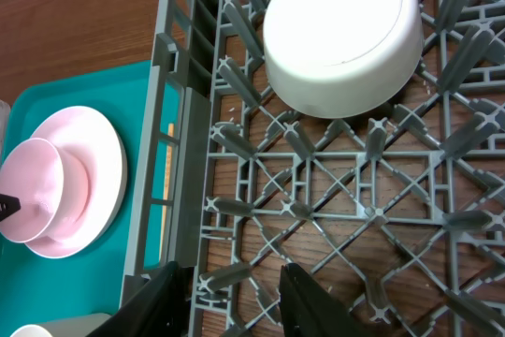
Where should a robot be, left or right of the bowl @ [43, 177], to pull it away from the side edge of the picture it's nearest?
Right.
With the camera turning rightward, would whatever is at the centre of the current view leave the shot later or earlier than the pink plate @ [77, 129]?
Later.
